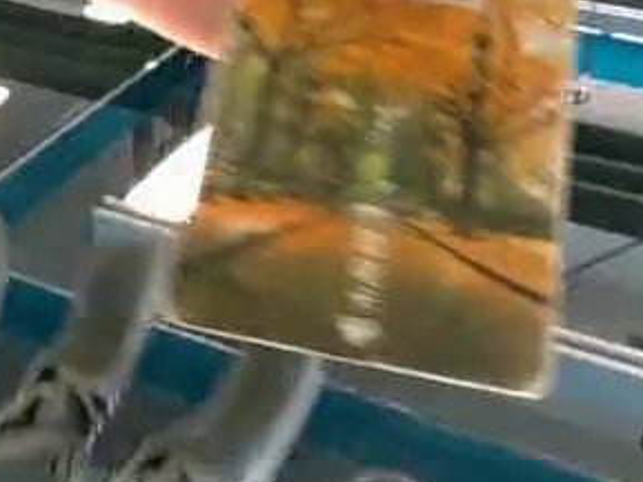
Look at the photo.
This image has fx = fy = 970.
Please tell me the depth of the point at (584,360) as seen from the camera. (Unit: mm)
2651

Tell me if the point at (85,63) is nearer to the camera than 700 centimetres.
yes

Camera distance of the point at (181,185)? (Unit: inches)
123.1

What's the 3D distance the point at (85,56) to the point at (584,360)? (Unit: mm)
2519

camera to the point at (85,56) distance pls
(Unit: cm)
412.2

